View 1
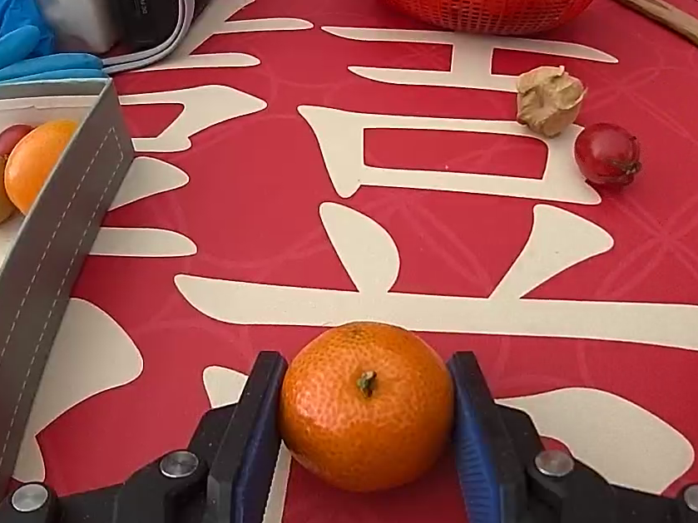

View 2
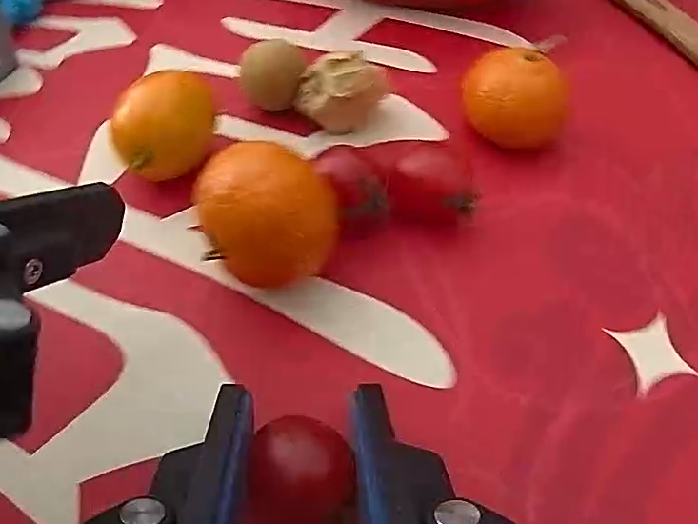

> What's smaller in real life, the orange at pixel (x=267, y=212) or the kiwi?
kiwi
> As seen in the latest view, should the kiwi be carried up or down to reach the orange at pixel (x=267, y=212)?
down
